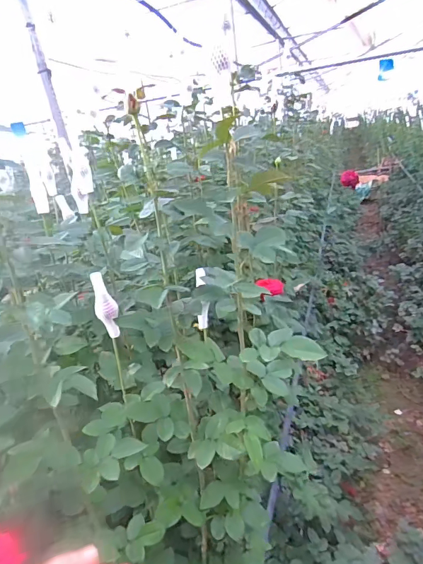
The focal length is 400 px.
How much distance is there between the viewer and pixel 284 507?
1.140 meters

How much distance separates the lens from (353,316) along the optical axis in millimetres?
2508

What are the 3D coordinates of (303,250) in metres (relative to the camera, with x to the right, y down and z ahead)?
(0.561, -0.191, 2.409)

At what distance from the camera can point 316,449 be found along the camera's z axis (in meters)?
1.470

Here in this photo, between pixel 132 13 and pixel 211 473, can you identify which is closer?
pixel 211 473

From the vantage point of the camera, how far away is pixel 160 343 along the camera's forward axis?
1.859ft

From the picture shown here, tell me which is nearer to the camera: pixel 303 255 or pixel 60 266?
pixel 60 266

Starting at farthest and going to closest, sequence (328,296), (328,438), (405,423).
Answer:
(328,296) → (405,423) → (328,438)

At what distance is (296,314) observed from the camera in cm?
155.5

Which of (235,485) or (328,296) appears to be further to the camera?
(328,296)

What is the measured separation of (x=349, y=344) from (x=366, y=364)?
7.36 inches

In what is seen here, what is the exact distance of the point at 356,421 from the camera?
68.71 inches

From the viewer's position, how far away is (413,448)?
1868 mm

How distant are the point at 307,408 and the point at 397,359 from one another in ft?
3.537

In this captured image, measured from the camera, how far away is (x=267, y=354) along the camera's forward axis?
540mm

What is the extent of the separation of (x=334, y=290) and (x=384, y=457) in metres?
1.051

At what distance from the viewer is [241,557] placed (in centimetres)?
74.6

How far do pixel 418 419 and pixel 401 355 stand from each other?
19.01 inches

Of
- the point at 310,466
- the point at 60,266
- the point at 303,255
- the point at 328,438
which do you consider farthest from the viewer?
the point at 303,255

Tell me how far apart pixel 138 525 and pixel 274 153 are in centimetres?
113.2

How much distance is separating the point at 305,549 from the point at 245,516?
51.2cm

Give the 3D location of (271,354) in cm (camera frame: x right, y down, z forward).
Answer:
(8.1, 9.8, 53.7)

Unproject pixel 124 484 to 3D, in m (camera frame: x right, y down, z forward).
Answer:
(-0.146, 0.342, 0.668)
